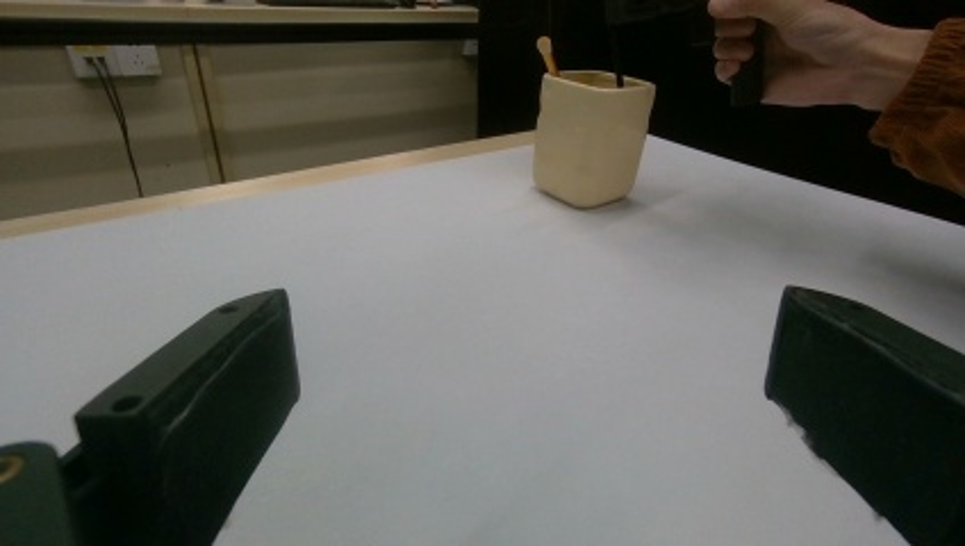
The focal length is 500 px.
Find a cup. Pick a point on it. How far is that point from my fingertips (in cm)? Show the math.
Where the fingertips would meet: pixel (525, 306), depth: about 11.4 cm
Cup: pixel (595, 112), depth: about 41.4 cm
Forward = object depth - fingertip depth = 41.4 - 11.4 = 30.0 cm
Right of the fingertips: about 8.4 cm
Down from the fingertips: about -14.3 cm
Total distance = sqrt(forward^2 + right^2 + down^2) = sqrt(30.0^2 + 8.4^2 + (-14.3)^2) = 34.3 cm
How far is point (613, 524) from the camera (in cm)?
19.6
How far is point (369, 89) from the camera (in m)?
1.643
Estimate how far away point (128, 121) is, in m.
1.229
